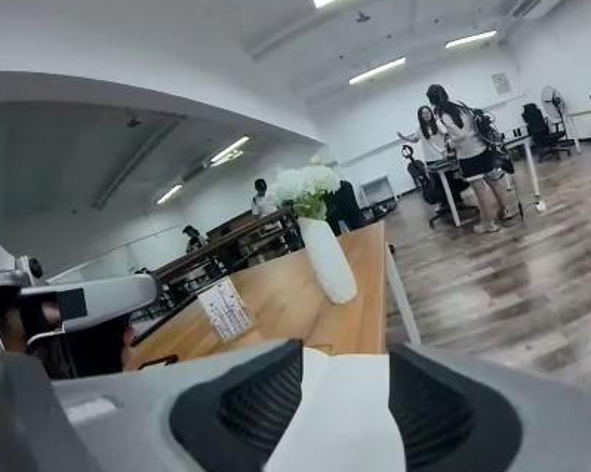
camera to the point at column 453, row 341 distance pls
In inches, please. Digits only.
37.3
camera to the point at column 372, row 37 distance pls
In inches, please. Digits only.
131.7
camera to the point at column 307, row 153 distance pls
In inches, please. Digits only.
214.2
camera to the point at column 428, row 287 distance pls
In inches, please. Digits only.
59.6
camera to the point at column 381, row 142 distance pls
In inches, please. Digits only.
196.8
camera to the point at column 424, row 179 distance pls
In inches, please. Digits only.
97.4
